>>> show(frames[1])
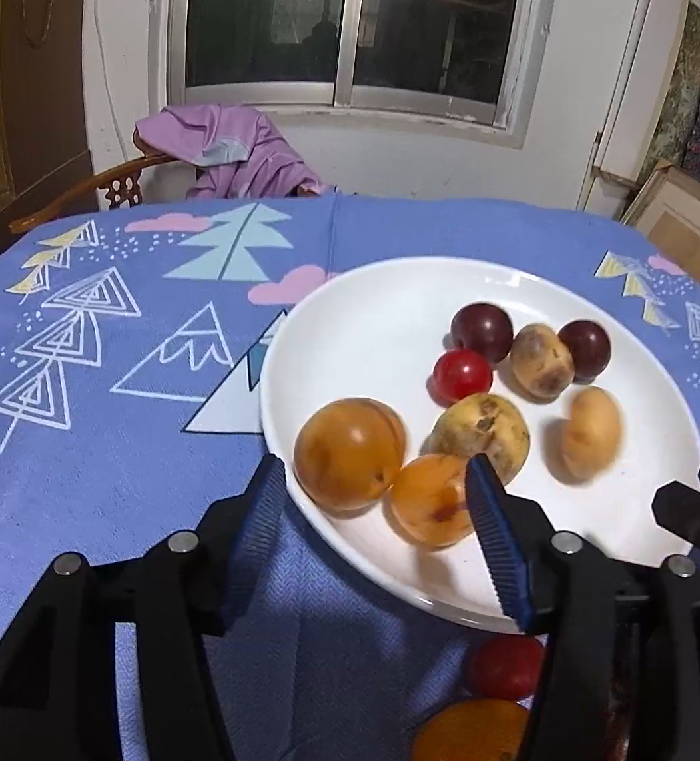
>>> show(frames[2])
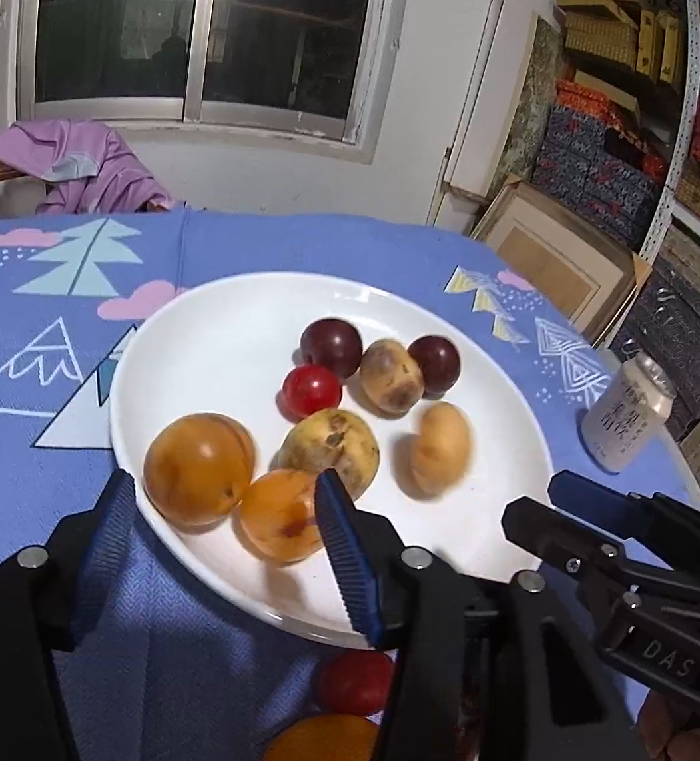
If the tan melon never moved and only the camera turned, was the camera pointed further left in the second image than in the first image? no
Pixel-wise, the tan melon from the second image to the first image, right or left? right
